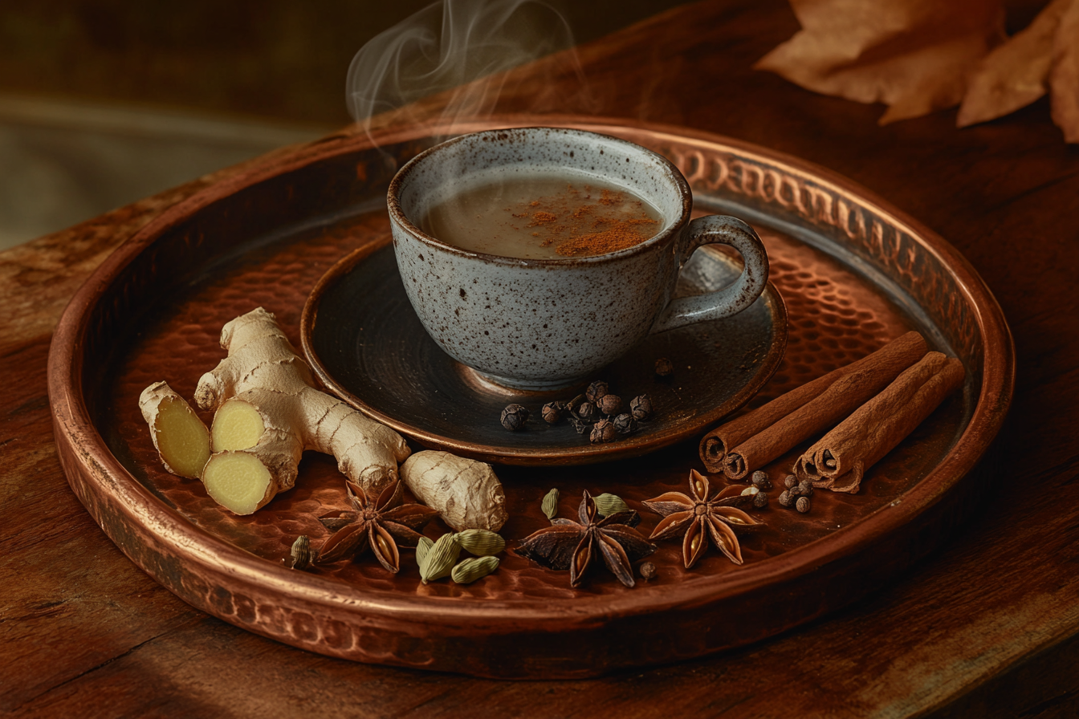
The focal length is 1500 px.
Q1. In terms of distance from the camera, does the point at (974, 313) exceed the star anise at (589, 543)?
A1. yes

Q2. Tell me the distance from the viewpoint to the point at (470, 229).
A2. around 0.500m

Q3. The ceramic cup at (559, 292) — depth?
A3. around 0.447m

Q4. What depth does the camera see the cinnamon stick at (787, 405) at?
A4. around 0.479m

Q5. In this picture, how far from the camera is the dark saucer at (468, 404)?
A5. around 0.483m

